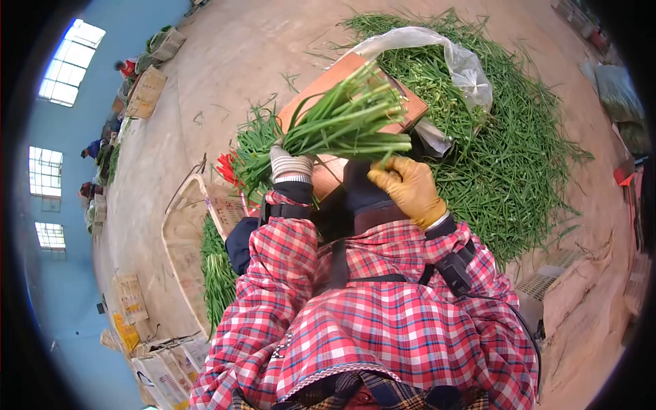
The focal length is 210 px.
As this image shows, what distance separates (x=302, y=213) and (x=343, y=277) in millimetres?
128

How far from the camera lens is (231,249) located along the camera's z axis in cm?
51.2

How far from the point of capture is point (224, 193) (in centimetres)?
79.5

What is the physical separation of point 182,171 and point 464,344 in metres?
1.629

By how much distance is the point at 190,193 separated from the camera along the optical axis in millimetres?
735

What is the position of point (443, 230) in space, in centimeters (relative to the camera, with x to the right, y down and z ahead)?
(16.2, 3.5, 29.1)

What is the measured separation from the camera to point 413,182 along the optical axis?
0.956 feet

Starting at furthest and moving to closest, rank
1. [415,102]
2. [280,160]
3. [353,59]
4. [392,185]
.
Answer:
[353,59] > [415,102] > [280,160] > [392,185]

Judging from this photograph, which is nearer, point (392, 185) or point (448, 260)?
point (448, 260)

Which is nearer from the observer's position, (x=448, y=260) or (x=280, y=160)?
(x=448, y=260)

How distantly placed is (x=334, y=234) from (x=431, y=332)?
0.683m

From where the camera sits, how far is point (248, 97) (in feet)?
3.399

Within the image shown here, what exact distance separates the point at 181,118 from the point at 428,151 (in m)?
1.670

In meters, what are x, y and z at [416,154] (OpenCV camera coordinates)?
(0.293, -0.199, 0.733)

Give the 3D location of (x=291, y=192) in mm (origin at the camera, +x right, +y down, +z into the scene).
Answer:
(-75, -23, 331)

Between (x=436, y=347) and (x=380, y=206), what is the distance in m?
0.341

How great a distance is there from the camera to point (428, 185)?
292 mm

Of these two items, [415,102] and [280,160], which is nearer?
[280,160]

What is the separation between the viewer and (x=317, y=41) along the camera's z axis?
0.960 metres

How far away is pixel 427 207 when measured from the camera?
285 millimetres

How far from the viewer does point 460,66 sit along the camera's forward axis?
0.549m

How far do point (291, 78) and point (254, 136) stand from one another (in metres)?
0.575

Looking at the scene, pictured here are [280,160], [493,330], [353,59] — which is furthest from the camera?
[353,59]
